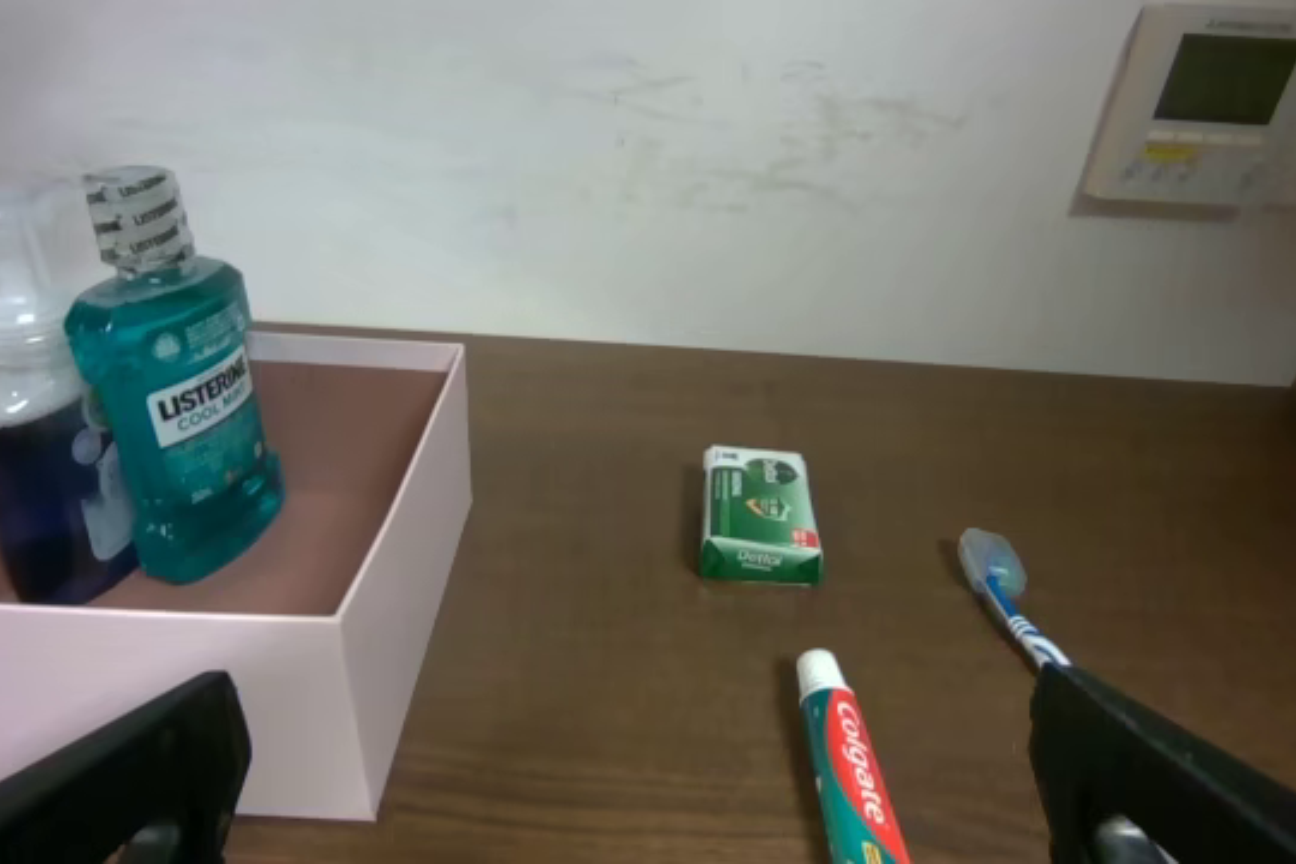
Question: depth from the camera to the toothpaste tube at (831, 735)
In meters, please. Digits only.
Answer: 0.277

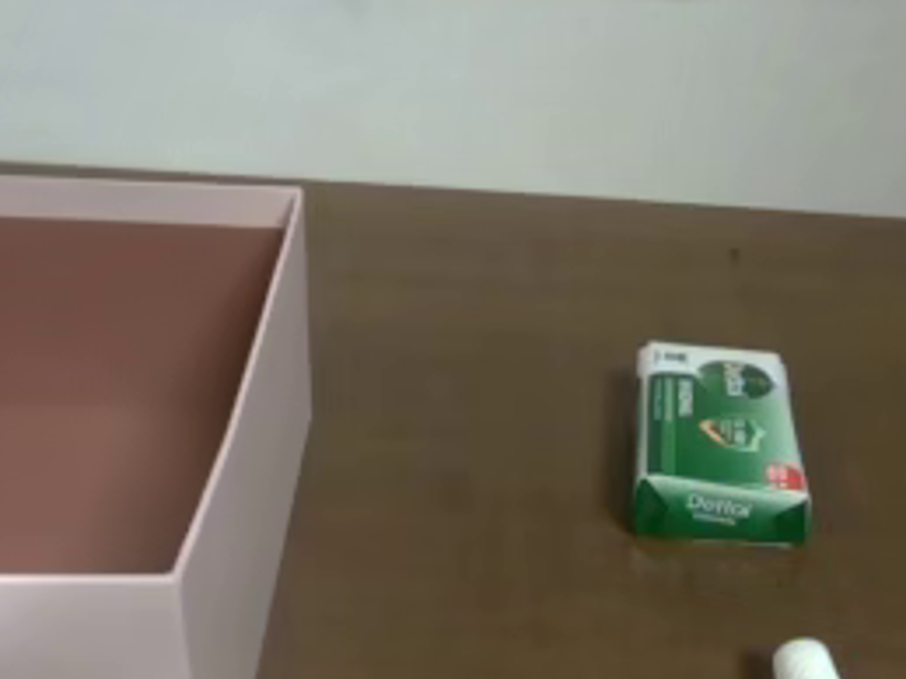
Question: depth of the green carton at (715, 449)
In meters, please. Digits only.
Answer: 0.379

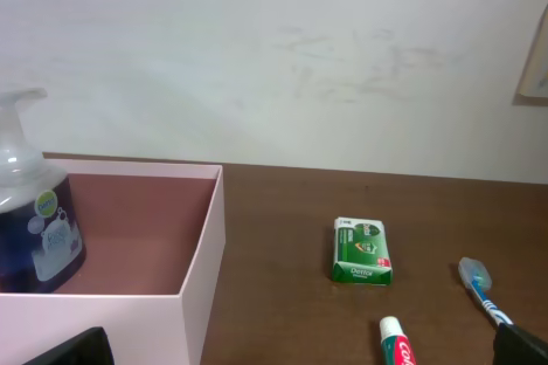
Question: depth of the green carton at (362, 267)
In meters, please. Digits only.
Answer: 0.365

